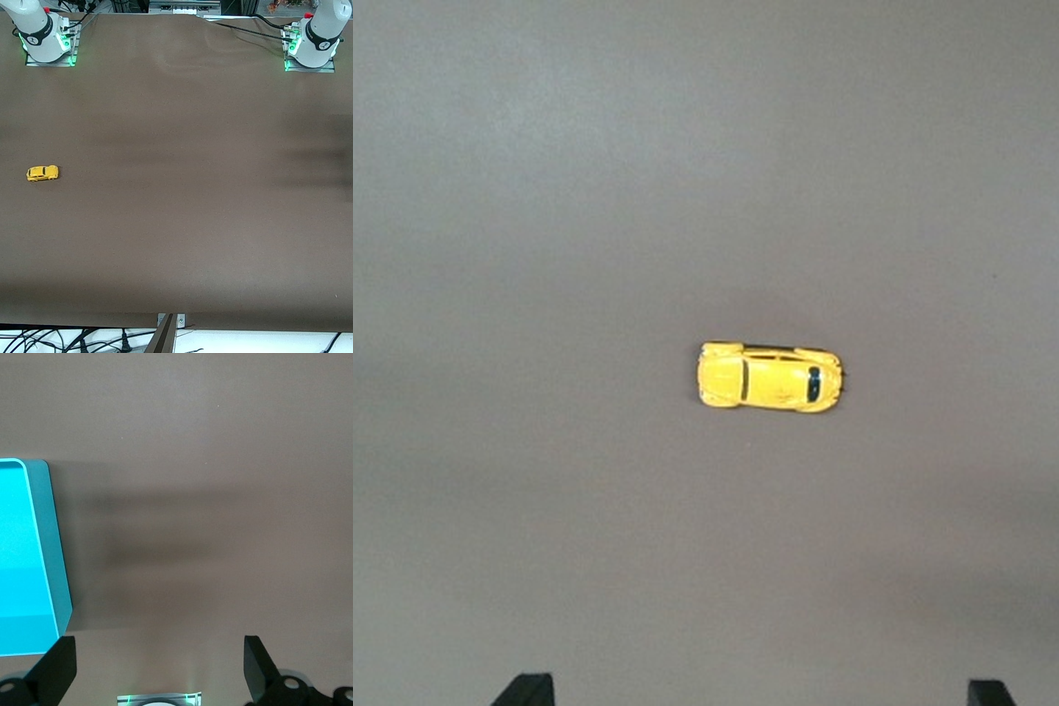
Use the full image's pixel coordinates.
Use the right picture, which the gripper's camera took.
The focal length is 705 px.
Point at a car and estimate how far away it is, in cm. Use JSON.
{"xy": [771, 378], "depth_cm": 49.7}
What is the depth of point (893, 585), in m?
0.569
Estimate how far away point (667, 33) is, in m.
0.481
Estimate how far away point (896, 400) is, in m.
0.535
